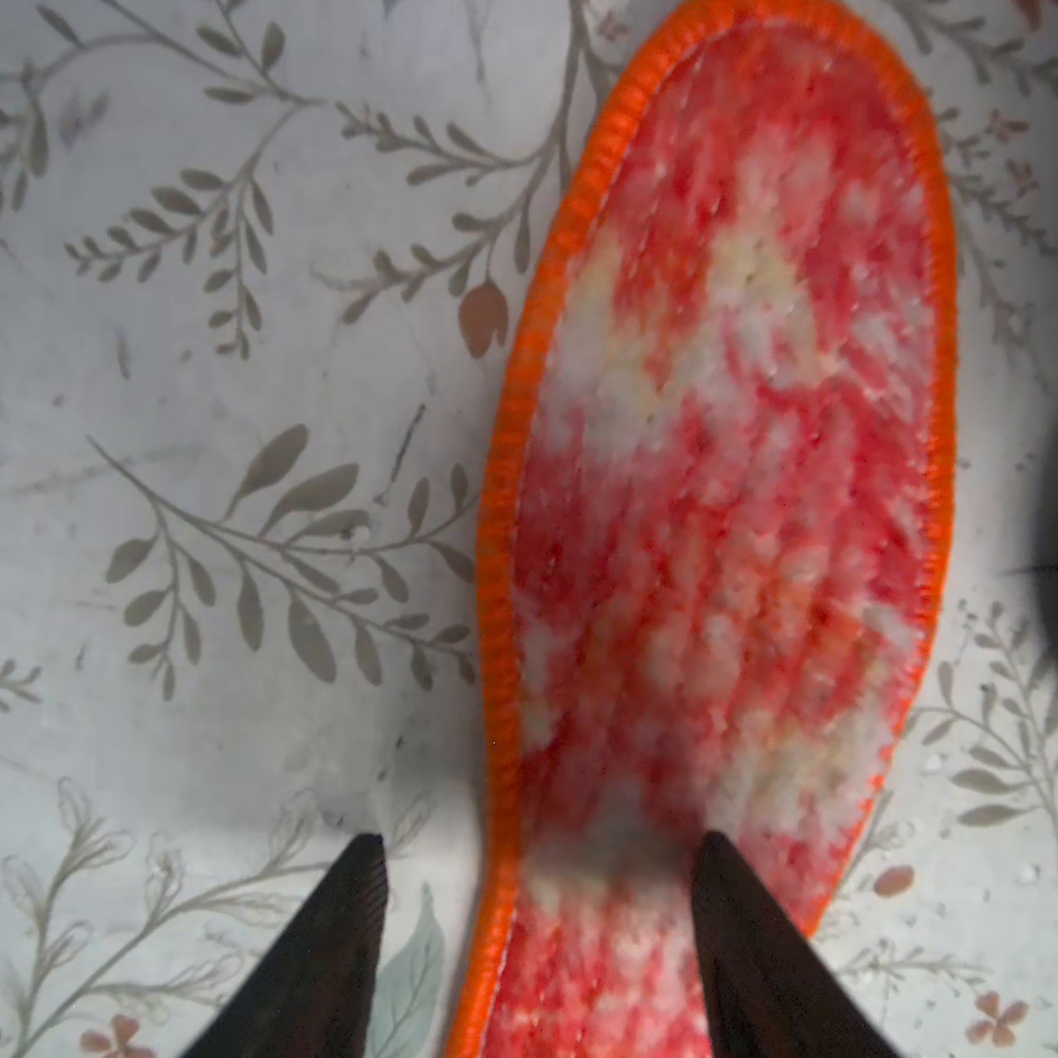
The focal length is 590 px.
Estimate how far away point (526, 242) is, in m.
0.09
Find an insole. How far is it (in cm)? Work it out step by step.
Location: (721, 475)
Opposite edges: (481, 519), (947, 548)
Size in pixels = √((947 − 481)² + (548 − 519)²) = 467 px
Physical size ≈ 7.8 cm
Distance = focal length × physical size / size in pixels = 590 × 7.8 / 467 = 9.9 cm
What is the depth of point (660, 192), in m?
0.09
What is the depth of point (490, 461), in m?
0.09
